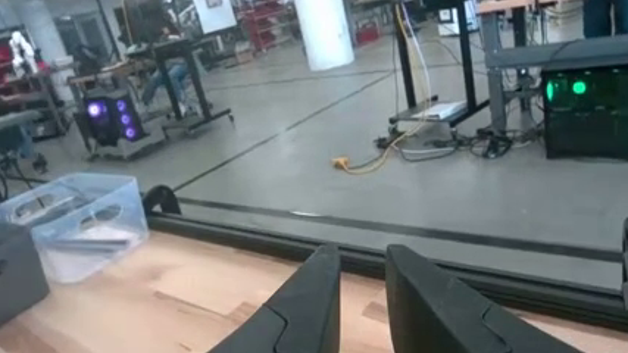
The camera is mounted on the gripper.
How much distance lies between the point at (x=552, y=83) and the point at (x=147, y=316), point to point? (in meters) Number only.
2.53
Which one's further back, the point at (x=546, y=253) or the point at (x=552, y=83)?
point at (x=552, y=83)
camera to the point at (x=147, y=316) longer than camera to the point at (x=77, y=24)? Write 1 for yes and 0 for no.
0
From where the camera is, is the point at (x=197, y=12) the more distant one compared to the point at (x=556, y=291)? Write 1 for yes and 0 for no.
1
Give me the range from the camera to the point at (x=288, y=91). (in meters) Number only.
4.96
